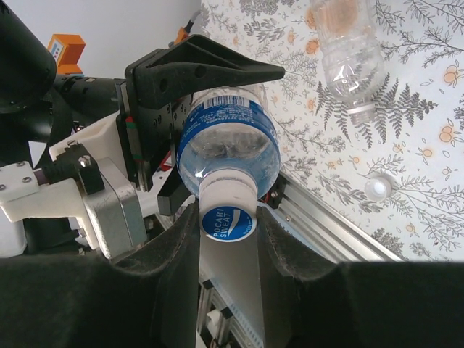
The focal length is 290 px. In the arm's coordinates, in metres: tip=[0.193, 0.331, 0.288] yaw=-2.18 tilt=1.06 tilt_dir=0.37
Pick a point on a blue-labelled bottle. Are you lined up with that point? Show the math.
Blue-labelled bottle: at (230, 142)
Where the gripper would land if lowered straight down: (451, 140)
Gap right in the image ≈ -0.018 m
Gap up in the image ≈ 0.030 m
Image right, in the arm's axes = (cos(yaw), sin(yaw)) = (cos(-2.18), sin(-2.18)) = (-0.572, -0.820)
Image up, in the arm's axes = (-sin(yaw), cos(yaw)) = (0.820, -0.572)
Move = gap right × image right + gap up × image up = -0.018 × (-0.572, -0.820) + 0.030 × (0.820, -0.572) = (0.035, -0.002) m
New position = tip + move = (0.193, 0.331) + (0.035, -0.002) = (0.228, 0.329) m
Length of the move = √(0.035² + (-0.002)²) = 0.035 m
Lined up (within 0.02 m)? 0.035 ≥ 0.02, so no
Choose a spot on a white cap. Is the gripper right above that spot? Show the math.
White cap: at (228, 212)
Where the gripper would land if lowered straight down: (451, 140)
Gap right in the image ≈ 0.013 m, after correcting for the viewing angle (in raw pixels, the point is left of the landing spot)
Gap up in the image ≈ 0.006 m, after correcting for the viewing angle (in raw pixels, the point is below the landing spot)
Image right, in the arm's axes = (cos(yaw), sin(yaw)) = (cos(-2.18), sin(-2.18)) = (-0.572, -0.820)
Image up, in the arm's axes = (-sin(yaw), cos(yaw)) = (0.820, -0.572)
Move = gap right × image right + gap up × image up = 0.013 × (-0.572, -0.820) + 0.006 × (0.820, -0.572) = (-0.003, -0.014) m
New position = tip + move = (0.193, 0.331) + (-0.003, -0.014) = (0.190, 0.317) m
Length of the move = √((-0.003)² + (-0.014)²) = 0.014 m
Lined up (within 0.02 m)? 0.014 < 0.02, so yes
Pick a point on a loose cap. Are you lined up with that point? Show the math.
Loose cap: at (377, 188)
Where the gripper would land if lowered straight down: (451, 140)
Gap right in the image ≈ -0.064 m
Gap up in the image ≈ -0.076 m
Image right, in the arm's axes = (cos(yaw), sin(yaw)) = (cos(-2.18), sin(-2.18)) = (-0.572, -0.820)
Image up, in the arm's axes = (-sin(yaw), cos(yaw)) = (0.820, -0.572)
Move = gap right × image right + gap up × image up = -0.064 × (-0.572, -0.820) + (-0.076) × (0.820, -0.572) = (-0.026, 0.096) m
New position = tip + move = (0.193, 0.331) + (-0.026, 0.096) = (0.167, 0.427) m
Length of the move = √((-0.026)² + 0.096²) = 0.099 m
Lined up (within 0.02 m)? 0.099 ≥ 0.02, so no
